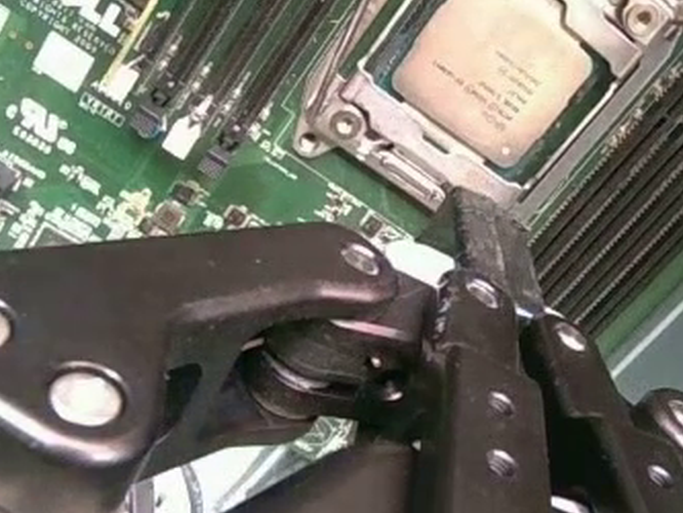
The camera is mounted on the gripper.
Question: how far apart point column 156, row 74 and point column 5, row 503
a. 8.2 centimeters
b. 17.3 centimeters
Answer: b.

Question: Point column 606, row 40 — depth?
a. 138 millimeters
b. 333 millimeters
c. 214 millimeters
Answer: c.

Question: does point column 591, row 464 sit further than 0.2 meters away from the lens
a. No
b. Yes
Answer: a.

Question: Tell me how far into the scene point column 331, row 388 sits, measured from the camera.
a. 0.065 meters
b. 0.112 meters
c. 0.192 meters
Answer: b.

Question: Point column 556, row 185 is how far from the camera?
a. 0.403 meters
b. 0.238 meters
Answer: b.

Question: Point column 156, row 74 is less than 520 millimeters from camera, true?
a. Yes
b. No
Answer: a.

